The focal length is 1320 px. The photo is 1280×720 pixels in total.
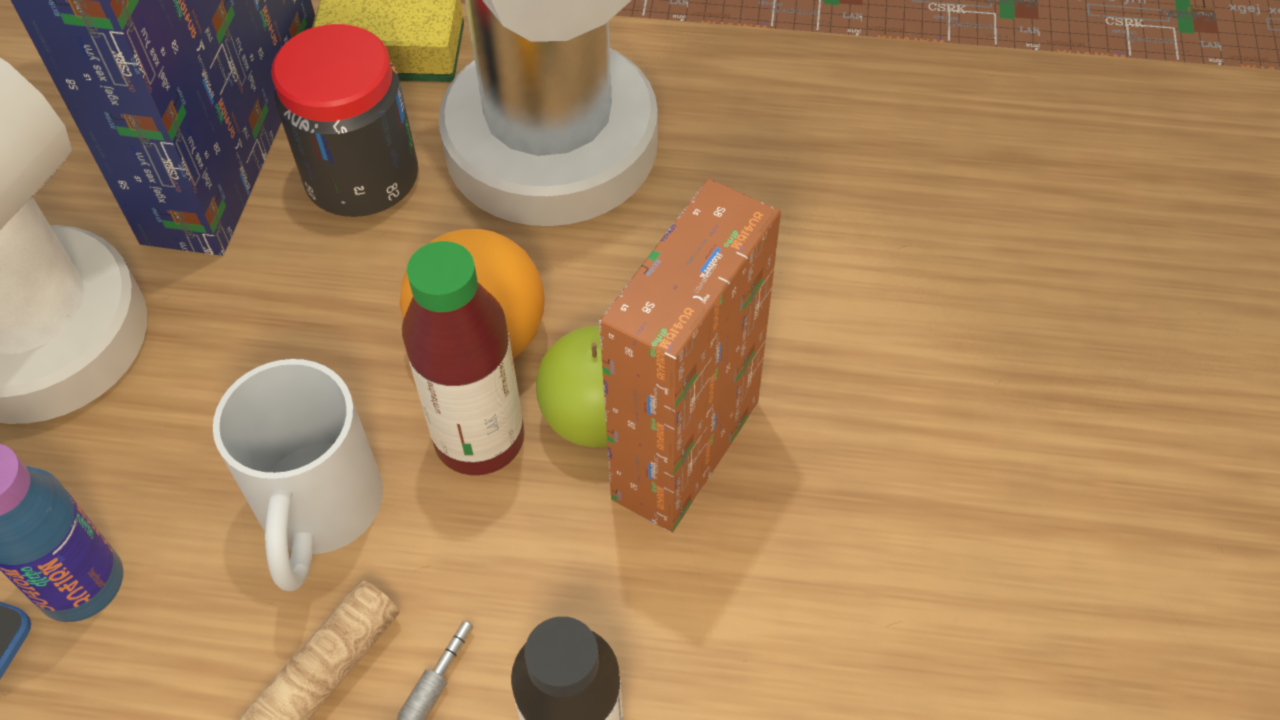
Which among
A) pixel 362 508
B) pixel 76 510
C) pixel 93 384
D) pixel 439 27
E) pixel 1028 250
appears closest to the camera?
pixel 76 510

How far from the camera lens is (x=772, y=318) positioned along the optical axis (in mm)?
748

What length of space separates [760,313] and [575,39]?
0.190 meters

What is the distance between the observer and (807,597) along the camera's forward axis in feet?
2.150

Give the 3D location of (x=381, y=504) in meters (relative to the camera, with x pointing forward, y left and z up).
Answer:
(0.687, 0.134, -0.075)

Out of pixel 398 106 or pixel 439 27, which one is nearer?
pixel 398 106

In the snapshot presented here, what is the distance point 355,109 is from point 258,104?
109mm

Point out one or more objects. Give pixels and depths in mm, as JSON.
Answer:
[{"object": "bottle", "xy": [461, 361], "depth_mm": 608}, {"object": "sponge", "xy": [406, 32], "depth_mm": 832}]

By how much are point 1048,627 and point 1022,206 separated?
0.877ft

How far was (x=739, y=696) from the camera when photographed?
24.73 inches

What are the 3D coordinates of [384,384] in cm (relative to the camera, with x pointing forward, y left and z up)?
(72.7, 14.0, -1.3)

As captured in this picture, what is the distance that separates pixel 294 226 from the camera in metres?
0.790

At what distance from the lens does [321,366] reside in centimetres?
63.7

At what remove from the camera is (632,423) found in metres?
0.605

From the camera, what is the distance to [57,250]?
690mm

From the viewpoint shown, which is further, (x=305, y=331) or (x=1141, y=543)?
(x=305, y=331)

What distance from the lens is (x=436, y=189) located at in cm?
80.4

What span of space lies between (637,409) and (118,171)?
0.339m
